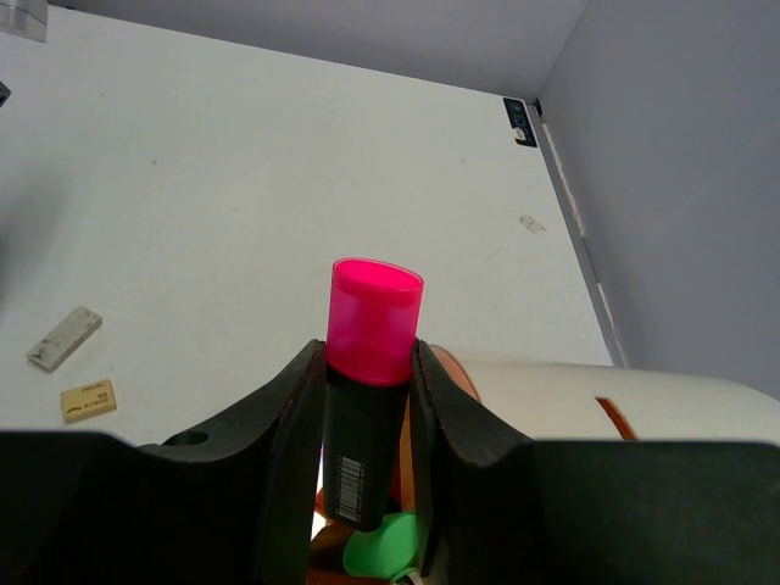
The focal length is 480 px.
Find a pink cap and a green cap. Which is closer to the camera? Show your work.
Pink cap: pixel (375, 319), depth: about 13.0 cm
Green cap: pixel (384, 552), depth: about 17.4 cm
Compare the depths: 13.0 < 17.4
Closer: pink cap
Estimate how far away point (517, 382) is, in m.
0.191
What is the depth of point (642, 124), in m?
0.565
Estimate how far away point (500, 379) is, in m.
0.188
